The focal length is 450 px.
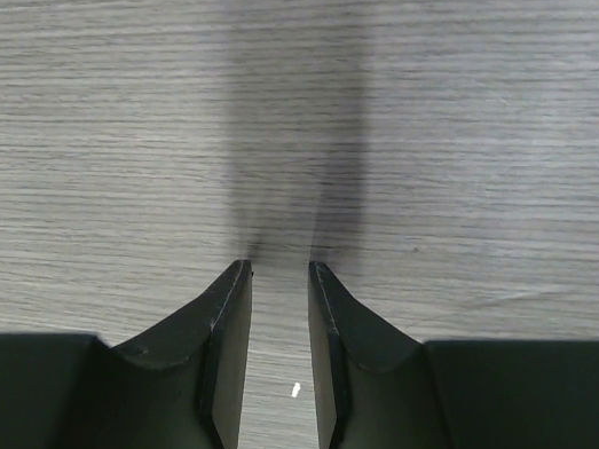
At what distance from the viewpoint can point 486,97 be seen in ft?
0.39

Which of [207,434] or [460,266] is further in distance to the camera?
[460,266]

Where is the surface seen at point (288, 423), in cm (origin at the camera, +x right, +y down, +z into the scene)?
(-0.5, 8.4, 19.1)

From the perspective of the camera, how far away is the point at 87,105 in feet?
0.44

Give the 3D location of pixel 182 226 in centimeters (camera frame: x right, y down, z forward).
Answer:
(-4.0, 0.1, 15.1)

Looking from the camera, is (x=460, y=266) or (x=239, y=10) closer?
(x=239, y=10)

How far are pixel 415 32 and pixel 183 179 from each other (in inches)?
3.16

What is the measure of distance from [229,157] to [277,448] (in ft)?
0.45

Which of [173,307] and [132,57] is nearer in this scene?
[132,57]

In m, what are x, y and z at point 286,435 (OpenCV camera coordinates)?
(-0.006, 0.092, 0.195)

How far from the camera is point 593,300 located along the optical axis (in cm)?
14.3

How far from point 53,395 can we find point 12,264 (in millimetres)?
167

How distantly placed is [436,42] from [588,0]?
34 mm

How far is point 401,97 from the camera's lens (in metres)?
0.12

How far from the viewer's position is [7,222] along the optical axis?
16.1 centimetres

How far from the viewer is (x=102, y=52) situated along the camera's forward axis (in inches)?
4.96

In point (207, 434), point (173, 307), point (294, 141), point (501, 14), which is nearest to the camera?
point (207, 434)

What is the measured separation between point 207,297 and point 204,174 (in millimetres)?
49

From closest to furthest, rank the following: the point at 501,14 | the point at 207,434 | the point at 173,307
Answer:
the point at 207,434 < the point at 501,14 < the point at 173,307

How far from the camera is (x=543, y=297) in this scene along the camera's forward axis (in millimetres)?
145

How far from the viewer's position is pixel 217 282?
0.391 feet

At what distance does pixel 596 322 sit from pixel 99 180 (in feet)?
0.55

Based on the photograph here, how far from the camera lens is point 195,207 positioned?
5.78 inches
